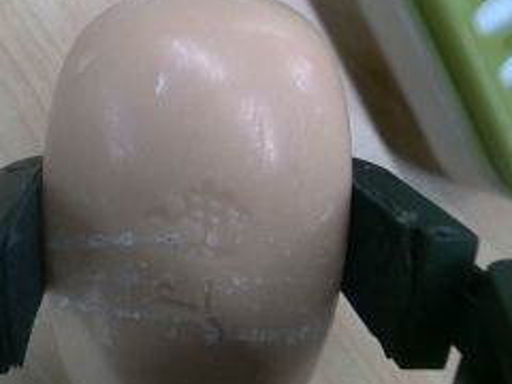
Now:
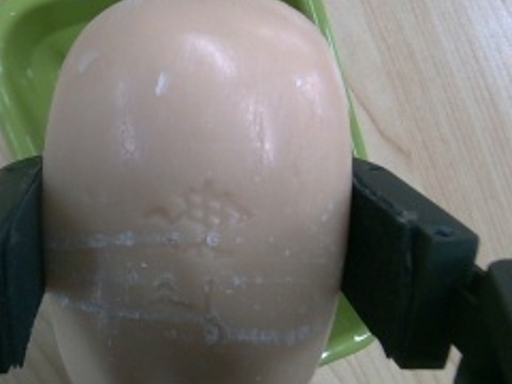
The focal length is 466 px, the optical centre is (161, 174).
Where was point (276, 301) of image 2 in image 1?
moved
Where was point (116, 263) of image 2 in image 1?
moved
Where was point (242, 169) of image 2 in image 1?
moved
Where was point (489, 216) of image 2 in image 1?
out of view
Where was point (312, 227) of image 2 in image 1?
moved
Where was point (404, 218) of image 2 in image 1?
on the gripper
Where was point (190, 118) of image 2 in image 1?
moved
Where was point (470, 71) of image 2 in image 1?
out of view
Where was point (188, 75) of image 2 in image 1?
moved
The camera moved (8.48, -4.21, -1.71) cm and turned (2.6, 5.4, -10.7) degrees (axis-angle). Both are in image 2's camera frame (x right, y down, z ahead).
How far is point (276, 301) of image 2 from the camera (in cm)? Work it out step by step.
Same point in image 1: it moved, so can't triangulate
Estimated depth ≈ 7.9 cm
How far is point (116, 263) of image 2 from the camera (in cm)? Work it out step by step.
Same point in image 1: it moved, so can't triangulate
Estimated depth ≈ 7.9 cm
